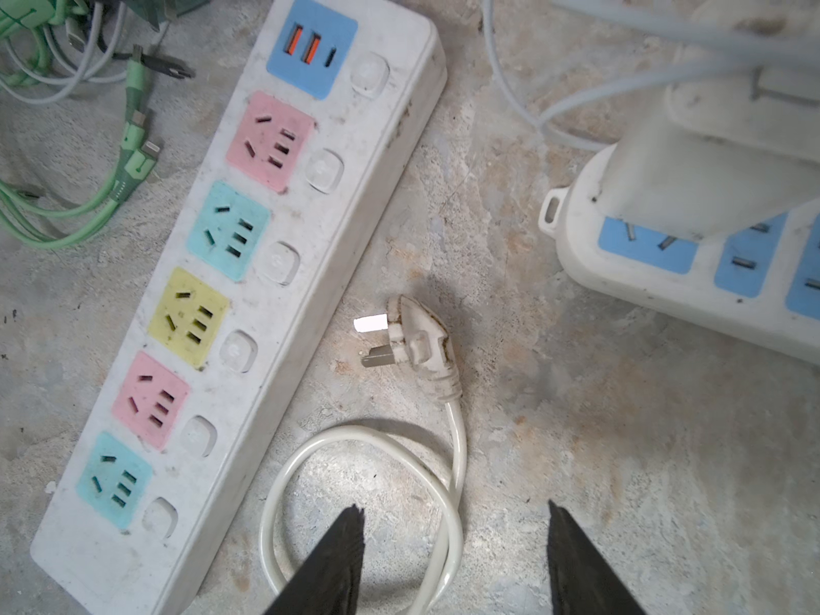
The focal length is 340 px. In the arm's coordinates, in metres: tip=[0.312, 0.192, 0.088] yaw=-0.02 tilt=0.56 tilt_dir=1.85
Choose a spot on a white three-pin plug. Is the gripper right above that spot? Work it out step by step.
White three-pin plug: pixel (417, 346)
Going straight down, the gripper lands at: (476, 452)
Gap right in the image ~ -0.023 m
Gap up in the image ~ 0.048 m
Image right, in the arm's axes = (cos(yaw), sin(yaw)) = (cos(-0.02), sin(-0.02)) = (1.000, -0.020)
Image up, in the arm's axes = (-sin(yaw), cos(yaw)) = (0.020, 1.000)
Move = gap right * image right + gap up * image up = -0.023 * (1.000, -0.020) + 0.048 * (0.020, 1.000) = (-0.022, 0.048) m
Goal = tip + move = (0.312, 0.192) + (-0.022, 0.048) = (0.290, 0.240) m
Length of the move = sqrt((-0.022)**2 + 0.048**2) = 0.053 m
Lined up (within 0.02 m)? 0.053 >= 0.02, so no
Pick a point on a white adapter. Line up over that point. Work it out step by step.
White adapter: pixel (724, 159)
Going straight down, the gripper lands at: (476, 452)
Gap right in the image ~ 0.065 m
Gap up in the image ~ 0.086 m
Image right, in the arm's axes = (cos(yaw), sin(yaw)) = (cos(-0.02), sin(-0.02)) = (1.000, -0.020)
Image up, in the arm's axes = (-sin(yaw), cos(yaw)) = (0.020, 1.000)
Move = gap right * image right + gap up * image up = 0.065 * (1.000, -0.020) + 0.086 * (0.020, 1.000) = (0.067, 0.085) m
Goal = tip + move = (0.312, 0.192) + (0.067, 0.085) = (0.379, 0.277) m
Length of the move = sqrt(0.067**2 + 0.085**2) = 0.108 m
Lined up to begin with (within 0.02 m)? 0.108 >= 0.02, so no
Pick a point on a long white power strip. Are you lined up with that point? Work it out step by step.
Long white power strip: pixel (350, 159)
Going straight down, the gripper lands at: (476, 452)
Gap right in the image ~ -0.050 m
Gap up in the image ~ 0.123 m
Image right, in the arm's axes = (cos(yaw), sin(yaw)) = (cos(-0.02), sin(-0.02)) = (1.000, -0.020)
Image up, in the arm's axes = (-sin(yaw), cos(yaw)) = (0.020, 1.000)
Move = gap right * image right + gap up * image up = -0.050 * (1.000, -0.020) + 0.123 * (0.020, 1.000) = (-0.048, 0.124) m
Goal = tip + move = (0.312, 0.192) + (-0.048, 0.124) = (0.264, 0.316) m
Length of the move = sqrt((-0.048)**2 + 0.124**2) = 0.133 m
Lined up (within 0.02 m)? 0.133 >= 0.02, so no
